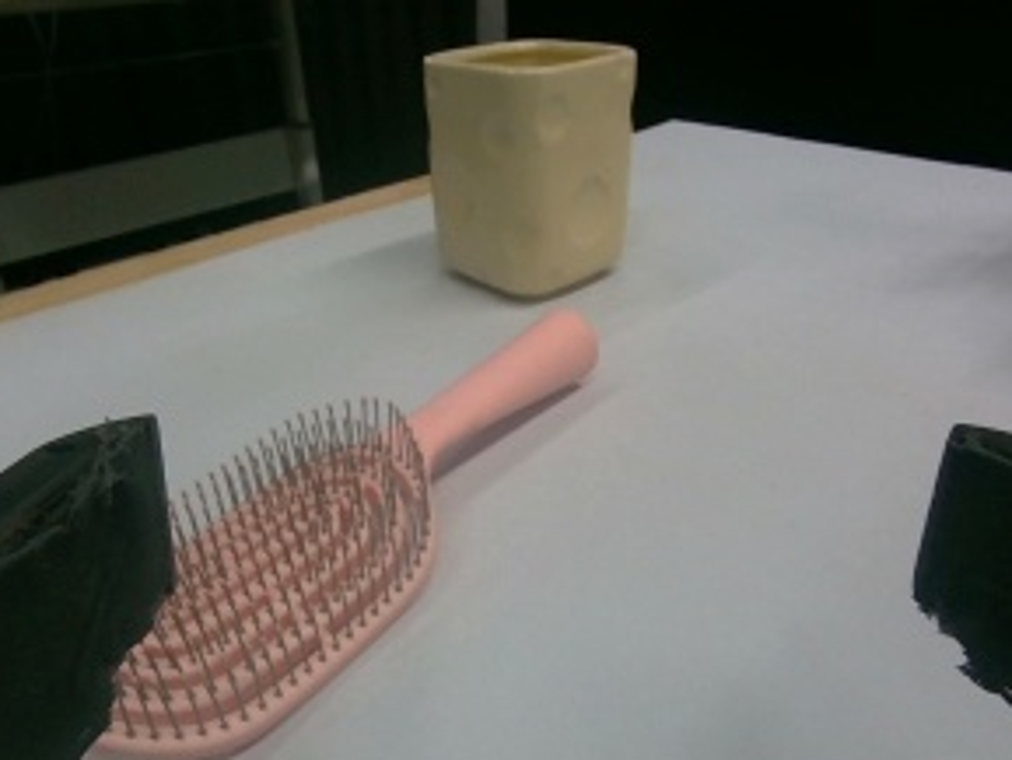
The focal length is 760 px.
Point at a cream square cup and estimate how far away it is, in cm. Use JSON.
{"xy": [527, 96], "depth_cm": 32.6}
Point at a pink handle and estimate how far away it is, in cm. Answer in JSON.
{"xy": [541, 362], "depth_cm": 28.7}
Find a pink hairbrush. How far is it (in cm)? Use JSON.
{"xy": [306, 530], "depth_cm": 22.3}
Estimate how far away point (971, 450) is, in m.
0.078
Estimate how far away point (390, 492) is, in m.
0.232
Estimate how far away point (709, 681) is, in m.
0.193
